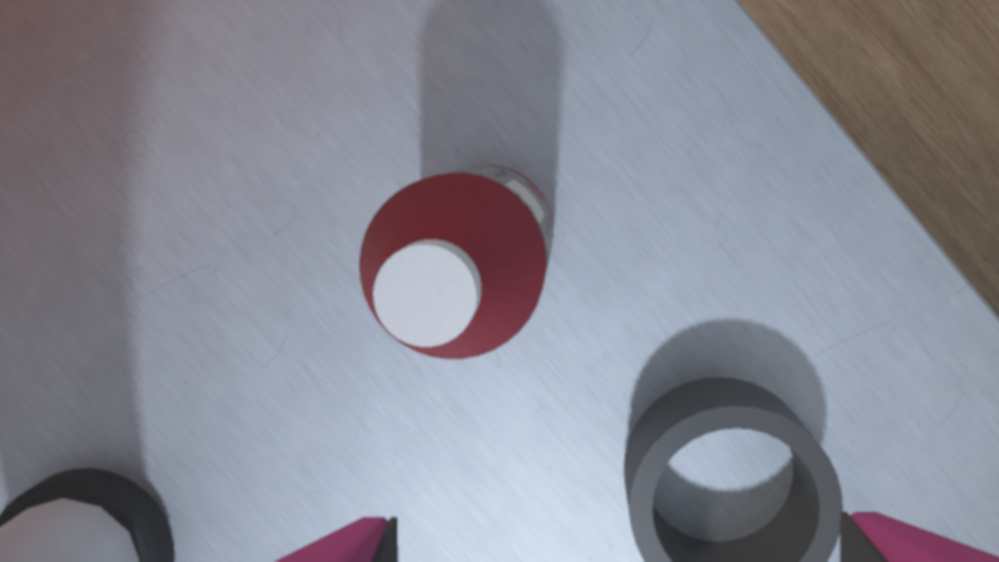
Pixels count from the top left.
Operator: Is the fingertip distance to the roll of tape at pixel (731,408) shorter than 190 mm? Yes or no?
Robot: no
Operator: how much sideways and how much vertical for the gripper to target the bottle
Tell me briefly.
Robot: Shift 41 mm to the left and 25 mm up.
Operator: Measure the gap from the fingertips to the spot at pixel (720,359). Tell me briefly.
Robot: About 315 mm.
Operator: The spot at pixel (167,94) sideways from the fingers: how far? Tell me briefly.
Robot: My estimate is 201 mm to the left.
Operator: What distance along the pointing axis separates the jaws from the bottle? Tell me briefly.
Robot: I'd say 121 mm.
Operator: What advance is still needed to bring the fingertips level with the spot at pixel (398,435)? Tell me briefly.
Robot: 308 mm in the pointing direction.
